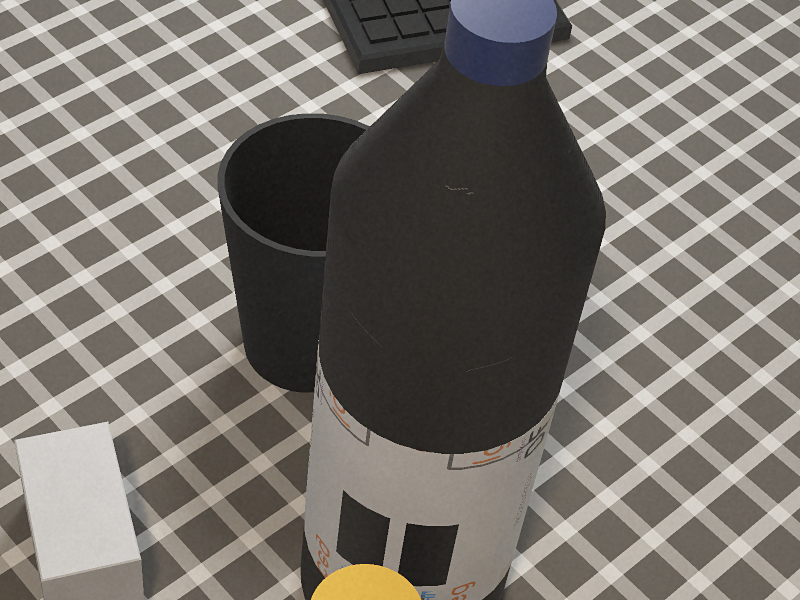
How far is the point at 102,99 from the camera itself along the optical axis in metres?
0.844

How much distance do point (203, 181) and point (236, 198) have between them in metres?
0.129

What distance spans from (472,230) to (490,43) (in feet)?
0.193

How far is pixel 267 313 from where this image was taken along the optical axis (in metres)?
0.682

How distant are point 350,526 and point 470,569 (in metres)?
0.051

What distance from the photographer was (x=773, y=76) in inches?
35.71

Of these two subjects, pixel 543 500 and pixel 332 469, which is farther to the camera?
pixel 543 500

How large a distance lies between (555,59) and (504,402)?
0.430 metres

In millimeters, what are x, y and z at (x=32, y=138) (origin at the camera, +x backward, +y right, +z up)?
(-820, -194, 85)

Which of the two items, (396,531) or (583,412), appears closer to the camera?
(396,531)

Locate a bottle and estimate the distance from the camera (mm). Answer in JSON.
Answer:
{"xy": [449, 312], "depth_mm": 470}

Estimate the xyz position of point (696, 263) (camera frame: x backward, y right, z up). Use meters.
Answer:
(-0.806, 0.153, 0.019)

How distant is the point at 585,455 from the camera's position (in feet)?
2.366

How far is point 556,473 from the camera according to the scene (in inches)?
28.08

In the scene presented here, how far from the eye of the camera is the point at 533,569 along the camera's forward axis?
679mm

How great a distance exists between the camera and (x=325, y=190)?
71.8cm

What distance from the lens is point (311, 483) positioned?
60.0 cm

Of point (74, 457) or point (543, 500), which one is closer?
point (74, 457)
